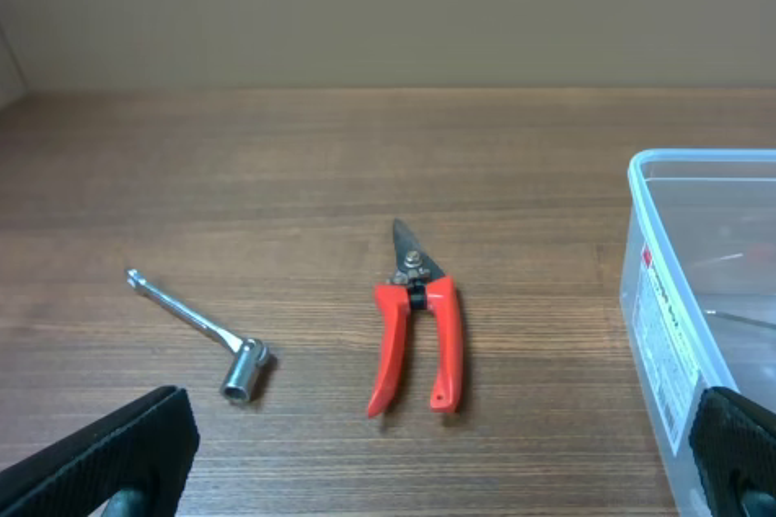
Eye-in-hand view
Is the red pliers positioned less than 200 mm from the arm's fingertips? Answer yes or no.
No
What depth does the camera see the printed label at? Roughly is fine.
About 209 mm
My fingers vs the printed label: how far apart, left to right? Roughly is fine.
Right 89 mm
